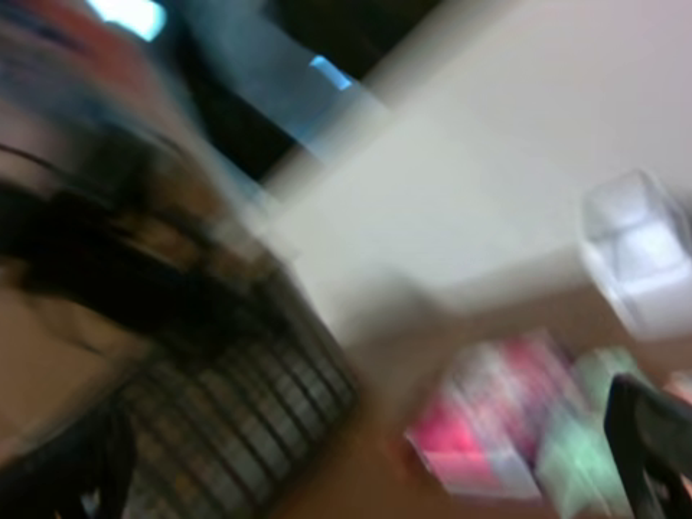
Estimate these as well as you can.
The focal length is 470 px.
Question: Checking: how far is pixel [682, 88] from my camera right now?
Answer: Around 48.4 cm

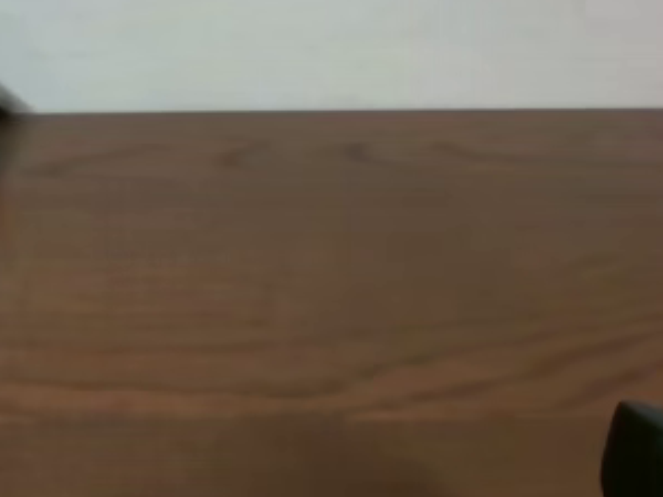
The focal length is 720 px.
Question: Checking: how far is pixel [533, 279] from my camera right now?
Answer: Around 42.9 cm

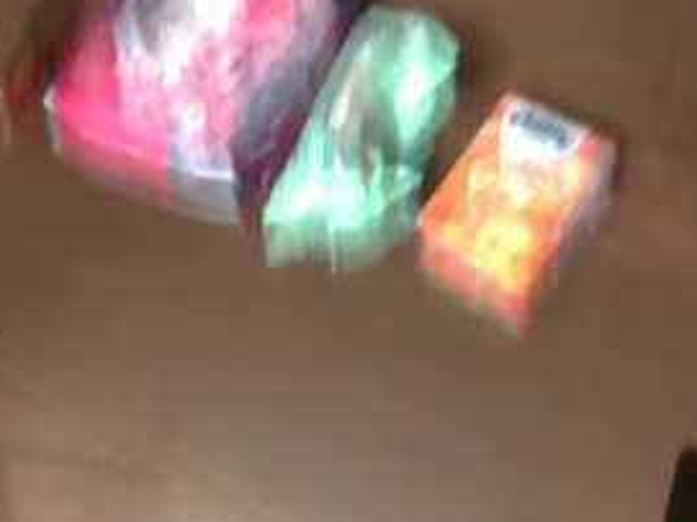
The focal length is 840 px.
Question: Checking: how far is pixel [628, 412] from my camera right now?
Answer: Around 36.7 cm

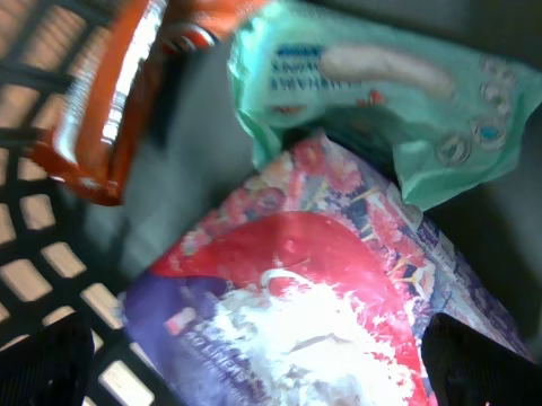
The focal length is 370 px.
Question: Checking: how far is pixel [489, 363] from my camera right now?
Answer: Around 7.1 cm

